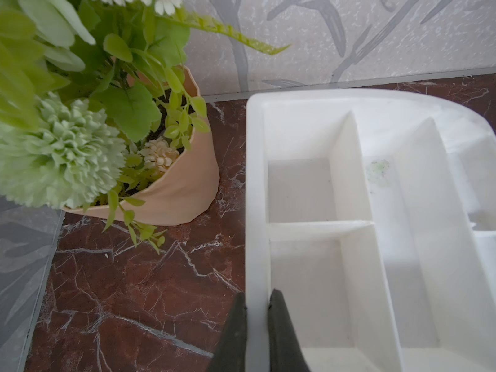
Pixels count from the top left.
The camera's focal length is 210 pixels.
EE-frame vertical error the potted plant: 6cm up
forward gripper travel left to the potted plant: 5cm
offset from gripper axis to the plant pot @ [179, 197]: 10cm to the left and 4cm down
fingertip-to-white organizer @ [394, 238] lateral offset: 10cm to the right
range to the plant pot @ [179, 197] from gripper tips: 18cm
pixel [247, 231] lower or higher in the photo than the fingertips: higher
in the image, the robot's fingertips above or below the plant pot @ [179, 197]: below
